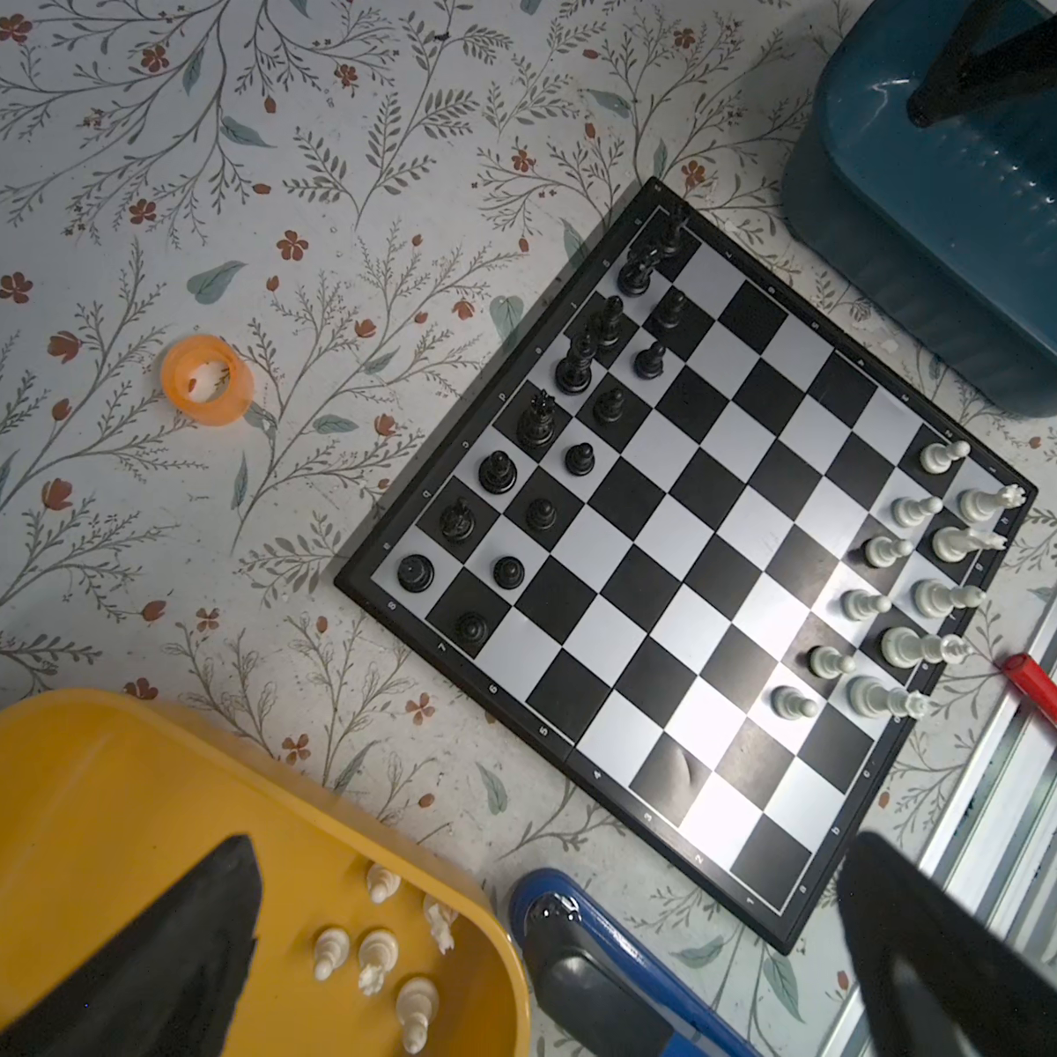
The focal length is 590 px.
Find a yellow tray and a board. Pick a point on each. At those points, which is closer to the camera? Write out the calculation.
Yellow tray: pixel (92, 790), depth ≈ 27.9 cm
Board: pixel (691, 566), depth ≈ 31.4 cm
Compare the depths: 27.9 < 31.4
Answer: yellow tray
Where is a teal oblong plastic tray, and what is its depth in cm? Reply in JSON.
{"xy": [1044, 229], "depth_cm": 38.6}
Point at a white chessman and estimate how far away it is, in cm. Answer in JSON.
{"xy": [979, 504], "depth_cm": 32.8}
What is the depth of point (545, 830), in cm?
30.2
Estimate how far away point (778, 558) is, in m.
0.32
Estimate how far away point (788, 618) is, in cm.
31.5
